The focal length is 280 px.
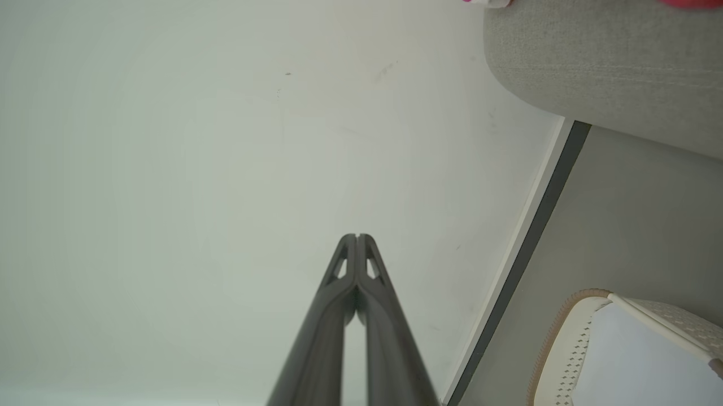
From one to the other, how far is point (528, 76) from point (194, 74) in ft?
1.711

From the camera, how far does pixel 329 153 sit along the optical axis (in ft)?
1.804

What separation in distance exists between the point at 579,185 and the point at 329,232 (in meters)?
0.557

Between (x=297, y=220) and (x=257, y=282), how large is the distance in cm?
21.0

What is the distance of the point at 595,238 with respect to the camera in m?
0.531

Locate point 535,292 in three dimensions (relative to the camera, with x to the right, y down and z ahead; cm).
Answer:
(44.1, 17.0, 67.8)

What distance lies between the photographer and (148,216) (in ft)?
1.956

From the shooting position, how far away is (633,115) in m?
0.197

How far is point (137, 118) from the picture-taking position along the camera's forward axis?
501 millimetres

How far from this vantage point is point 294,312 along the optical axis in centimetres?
74.1

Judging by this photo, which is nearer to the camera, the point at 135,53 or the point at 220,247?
the point at 135,53

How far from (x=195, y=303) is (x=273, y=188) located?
15.88 inches

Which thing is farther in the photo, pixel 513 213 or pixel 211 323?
pixel 211 323

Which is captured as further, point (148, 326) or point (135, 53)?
point (148, 326)

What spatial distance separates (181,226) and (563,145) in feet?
2.762

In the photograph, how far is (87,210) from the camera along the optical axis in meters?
0.579

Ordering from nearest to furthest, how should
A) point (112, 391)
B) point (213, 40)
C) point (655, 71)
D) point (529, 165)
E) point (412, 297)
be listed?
point (655, 71), point (213, 40), point (529, 165), point (412, 297), point (112, 391)

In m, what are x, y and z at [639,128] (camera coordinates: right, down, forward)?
(0.226, -0.079, 0.208)

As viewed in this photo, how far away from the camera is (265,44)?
459mm

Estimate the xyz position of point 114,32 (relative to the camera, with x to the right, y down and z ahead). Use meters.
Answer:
(-0.413, -0.327, 0.433)

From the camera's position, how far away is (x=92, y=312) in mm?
714

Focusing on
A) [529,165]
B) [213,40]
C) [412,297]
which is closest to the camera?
[213,40]

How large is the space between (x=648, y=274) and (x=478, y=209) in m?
0.308
